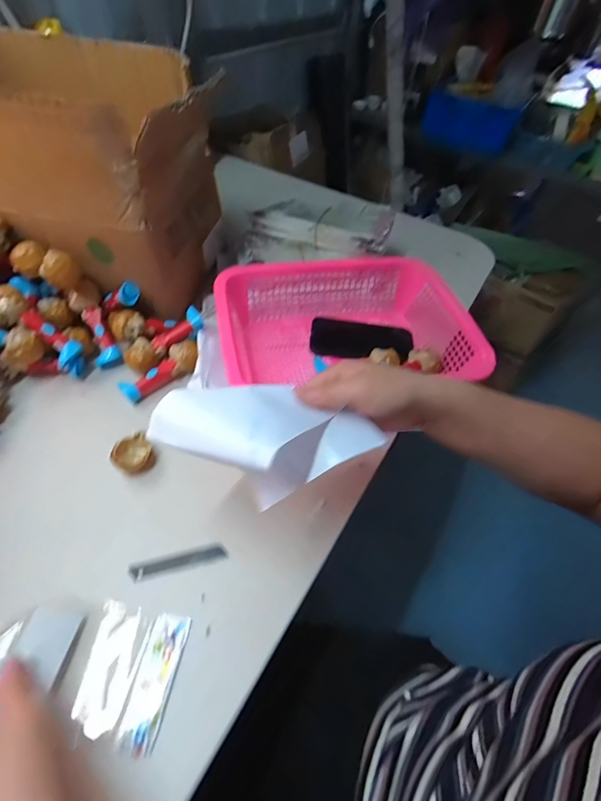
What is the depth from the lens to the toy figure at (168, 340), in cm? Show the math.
Edges: (129, 366), (198, 311)
Actual span across the line of sight ~ 13.2 cm
Apparent span = sqrt((198 - 129)**2 + (366 - 311)**2) = 88 px
Focal length ~ 380 px
Distance = focal length * actual span / apparent span = 380 * 13.2 / 88 = 57.0 cm
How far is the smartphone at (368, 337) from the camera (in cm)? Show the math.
Edges: (310, 335), (413, 347)
Actual span across the line of sight ~ 17.3 cm
Apparent span = sqrt((413 - 310)**2 + (347 - 335)**2) = 104 px
Distance = focal length * actual span / apparent span = 380 * 17.3 / 104 = 63.2 cm
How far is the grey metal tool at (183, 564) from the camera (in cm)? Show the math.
Edges: (128, 574), (226, 549)
Actual span across the line of sight ~ 10.7 cm
Apparent span = sqrt((226 - 128)**2 + (574 - 549)**2) = 101 px
Distance = focal length * actual span / apparent span = 380 * 10.7 / 101 = 40.3 cm
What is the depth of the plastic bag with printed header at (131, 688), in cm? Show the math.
Edges: (167, 613), (125, 752)
Actual span across the line of sight ~ 13.0 cm
Apparent span = sqrt((167 - 125)**2 + (752 - 613)**2) = 145 px
Distance = focal length * actual span / apparent span = 380 * 13.0 / 145 = 34.1 cm
